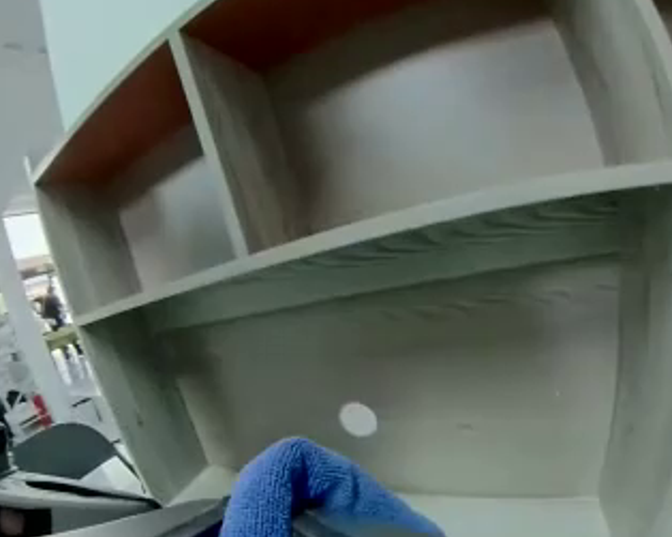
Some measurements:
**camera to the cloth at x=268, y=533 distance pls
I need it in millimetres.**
66 millimetres

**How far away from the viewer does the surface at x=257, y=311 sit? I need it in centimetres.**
39.1 centimetres

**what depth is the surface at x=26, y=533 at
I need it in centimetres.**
7.9 centimetres

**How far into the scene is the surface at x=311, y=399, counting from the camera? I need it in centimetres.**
40.9 centimetres

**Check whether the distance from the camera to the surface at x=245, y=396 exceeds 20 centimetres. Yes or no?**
Yes

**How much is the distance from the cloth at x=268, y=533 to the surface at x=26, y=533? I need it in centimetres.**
14.8 centimetres

